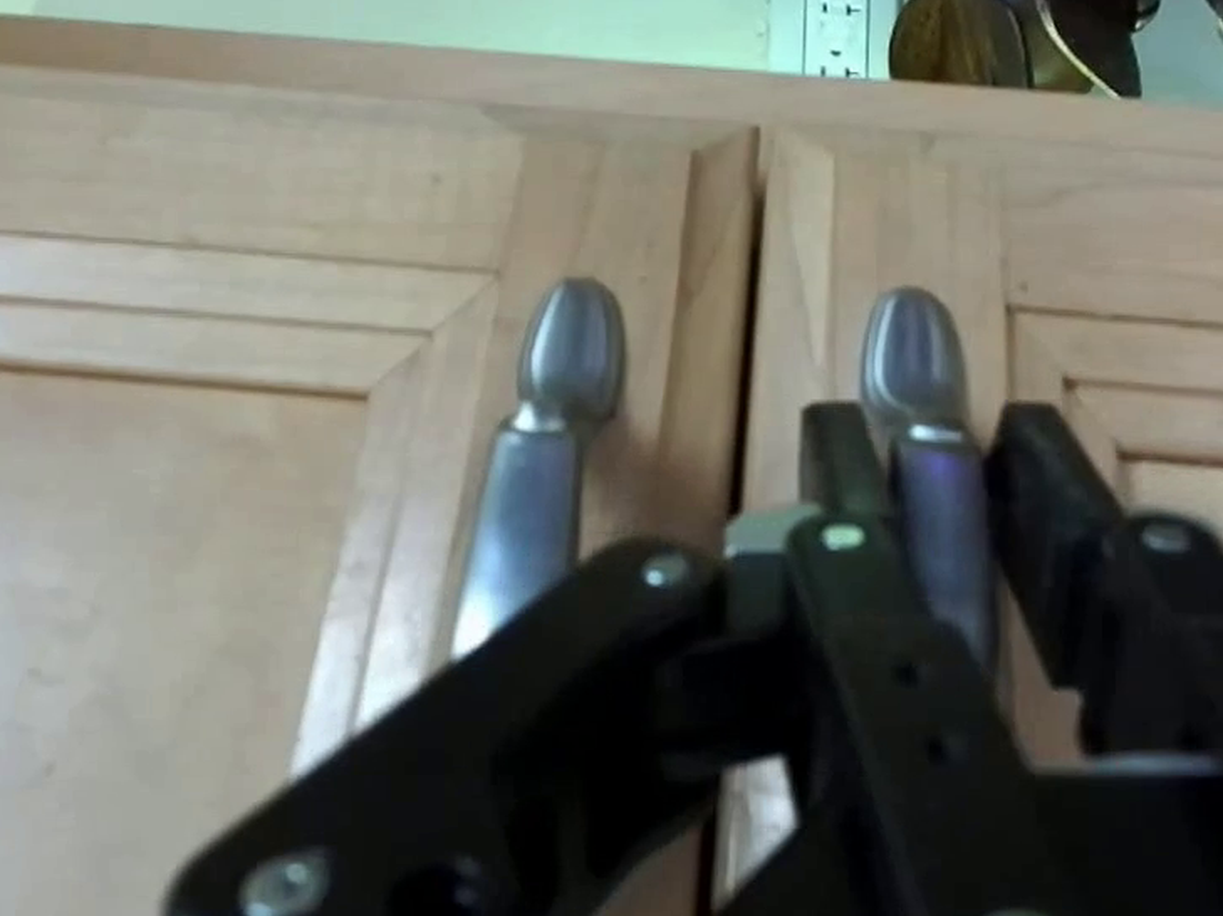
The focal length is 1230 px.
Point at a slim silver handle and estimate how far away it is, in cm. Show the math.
Pixel: (522, 551)
Endpoints: (489, 460), (581, 484)
Size in the image = sqrt((581 - 489)^2 + (484 - 460)^2) = 95 px
Real size ≈ 1.2 cm
Depth = focal length * real size / size in the image = 1230 * 1.2 / 95 = 15.5 cm
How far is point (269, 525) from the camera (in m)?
0.181
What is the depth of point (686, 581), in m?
0.118
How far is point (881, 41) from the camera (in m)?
0.641
